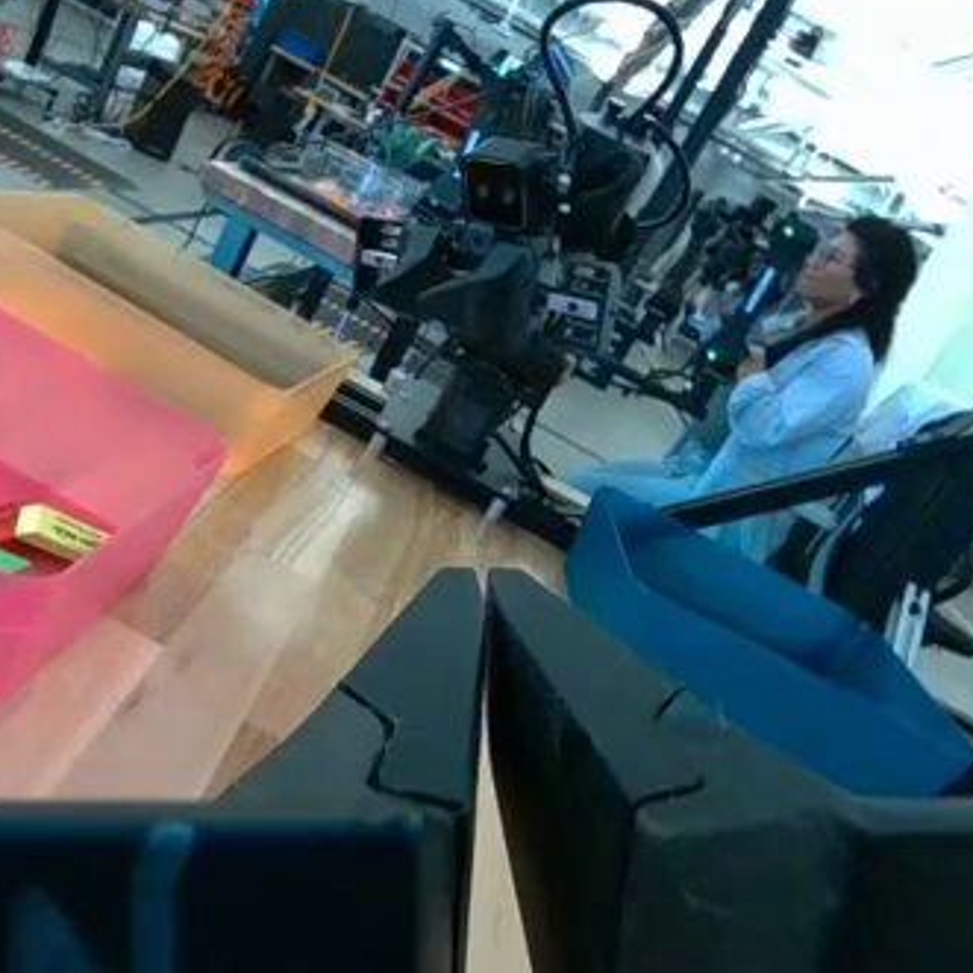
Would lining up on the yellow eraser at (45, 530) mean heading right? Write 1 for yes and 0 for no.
0
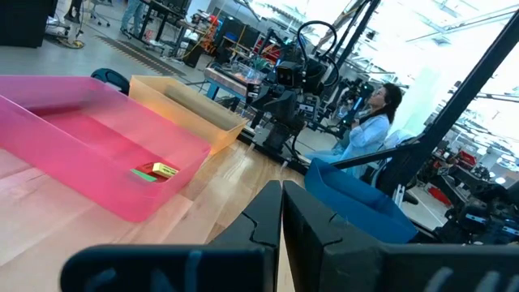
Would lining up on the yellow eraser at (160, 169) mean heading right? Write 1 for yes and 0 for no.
0
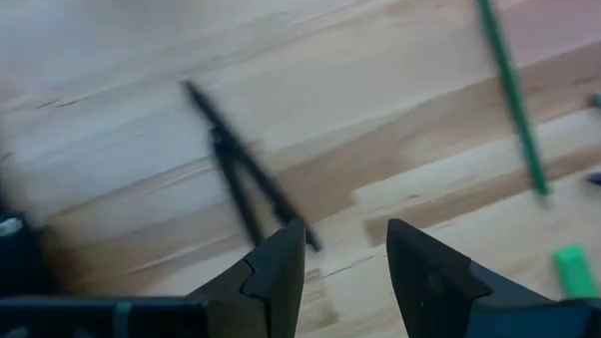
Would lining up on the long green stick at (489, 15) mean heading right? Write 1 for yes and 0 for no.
1
